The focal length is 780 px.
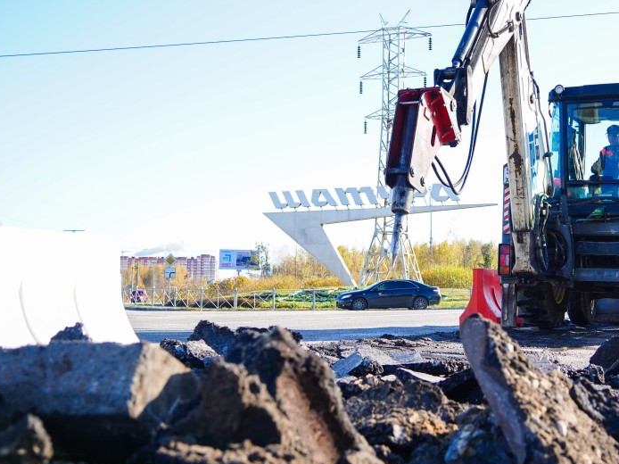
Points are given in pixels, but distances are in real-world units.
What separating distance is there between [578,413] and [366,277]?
43.8 metres

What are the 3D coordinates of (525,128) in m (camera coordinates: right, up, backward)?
(3.24, 1.56, -11.53)

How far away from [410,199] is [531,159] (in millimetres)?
5240

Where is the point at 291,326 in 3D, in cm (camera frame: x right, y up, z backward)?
(-39, -202, -1675)

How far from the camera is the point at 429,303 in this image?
1337 inches

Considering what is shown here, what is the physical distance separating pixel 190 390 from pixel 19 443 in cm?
85

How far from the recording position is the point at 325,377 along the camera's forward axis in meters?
3.17

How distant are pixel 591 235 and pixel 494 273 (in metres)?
2.73

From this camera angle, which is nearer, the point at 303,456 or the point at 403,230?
the point at 303,456

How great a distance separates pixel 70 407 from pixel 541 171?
1079 centimetres

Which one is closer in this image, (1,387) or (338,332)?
(1,387)

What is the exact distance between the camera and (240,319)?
20.2m

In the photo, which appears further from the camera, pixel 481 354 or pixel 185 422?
pixel 481 354

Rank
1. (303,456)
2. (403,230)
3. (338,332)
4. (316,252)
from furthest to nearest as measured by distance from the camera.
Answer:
(316,252) > (338,332) > (403,230) > (303,456)

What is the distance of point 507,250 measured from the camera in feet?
39.7

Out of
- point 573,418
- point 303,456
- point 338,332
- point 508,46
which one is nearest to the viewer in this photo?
point 303,456

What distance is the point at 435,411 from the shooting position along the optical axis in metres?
4.20

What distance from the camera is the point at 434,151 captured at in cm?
804

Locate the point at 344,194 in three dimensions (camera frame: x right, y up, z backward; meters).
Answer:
(2.08, 2.18, -45.79)

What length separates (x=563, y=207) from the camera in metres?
11.9

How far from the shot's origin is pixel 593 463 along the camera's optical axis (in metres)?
3.02

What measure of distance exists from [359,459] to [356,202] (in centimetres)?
4310

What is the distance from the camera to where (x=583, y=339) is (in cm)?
1195
